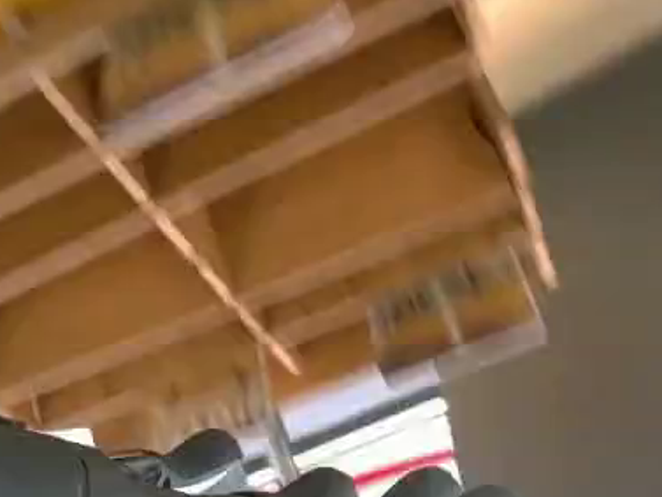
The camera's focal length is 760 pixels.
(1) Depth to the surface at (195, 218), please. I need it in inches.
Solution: Roughly 9.5 inches from the viewpoint.
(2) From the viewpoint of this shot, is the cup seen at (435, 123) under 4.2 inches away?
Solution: I'd need a view that shows the cup, and this one doesn't.
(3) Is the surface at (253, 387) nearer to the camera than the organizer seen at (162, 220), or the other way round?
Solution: The organizer seen at (162, 220) is closer.
